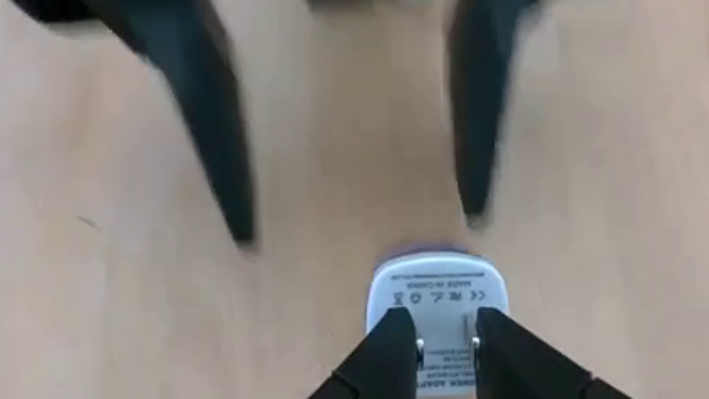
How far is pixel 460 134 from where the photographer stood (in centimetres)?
13.2

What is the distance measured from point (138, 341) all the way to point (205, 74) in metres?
0.09

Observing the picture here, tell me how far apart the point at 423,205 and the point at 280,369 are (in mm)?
71

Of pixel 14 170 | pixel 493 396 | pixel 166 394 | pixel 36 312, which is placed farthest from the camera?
pixel 14 170

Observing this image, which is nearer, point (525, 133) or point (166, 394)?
point (166, 394)

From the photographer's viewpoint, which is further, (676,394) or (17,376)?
(17,376)

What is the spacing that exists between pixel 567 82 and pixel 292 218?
0.373ft

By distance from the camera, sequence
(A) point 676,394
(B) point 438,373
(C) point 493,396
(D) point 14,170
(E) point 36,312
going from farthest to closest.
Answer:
(D) point 14,170
(E) point 36,312
(A) point 676,394
(B) point 438,373
(C) point 493,396

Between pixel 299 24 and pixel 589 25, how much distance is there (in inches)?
4.65

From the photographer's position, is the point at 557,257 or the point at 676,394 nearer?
the point at 676,394

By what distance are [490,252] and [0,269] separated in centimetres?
16.8

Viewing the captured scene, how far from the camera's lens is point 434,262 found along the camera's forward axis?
0.11 meters

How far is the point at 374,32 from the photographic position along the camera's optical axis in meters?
0.23

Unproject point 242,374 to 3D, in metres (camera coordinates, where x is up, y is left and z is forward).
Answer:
(-0.053, 0.034, 0.163)

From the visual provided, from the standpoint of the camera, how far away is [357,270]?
0.577ft

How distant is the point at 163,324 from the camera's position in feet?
0.58

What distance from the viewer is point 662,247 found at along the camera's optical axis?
0.543 feet

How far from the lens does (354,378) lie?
7.3 cm

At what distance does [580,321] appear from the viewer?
15.7cm

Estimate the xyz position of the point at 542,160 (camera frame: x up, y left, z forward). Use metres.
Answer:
(0.014, -0.065, 0.188)

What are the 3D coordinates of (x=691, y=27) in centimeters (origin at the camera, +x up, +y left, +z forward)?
(6.7, -13.2, 20.9)

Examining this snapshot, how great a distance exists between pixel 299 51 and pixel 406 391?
0.18 meters

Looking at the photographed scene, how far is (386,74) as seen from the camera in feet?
0.71
